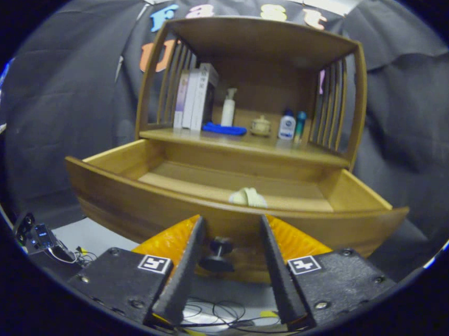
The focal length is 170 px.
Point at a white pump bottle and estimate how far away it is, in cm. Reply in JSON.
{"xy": [228, 108], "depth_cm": 64.1}
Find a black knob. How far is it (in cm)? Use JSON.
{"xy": [220, 247], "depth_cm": 13.0}
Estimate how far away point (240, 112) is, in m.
0.69
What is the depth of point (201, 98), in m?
0.53
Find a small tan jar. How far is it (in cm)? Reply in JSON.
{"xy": [261, 126], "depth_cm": 61.2}
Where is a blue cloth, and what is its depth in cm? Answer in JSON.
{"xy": [224, 128], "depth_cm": 57.4}
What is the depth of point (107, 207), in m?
0.16
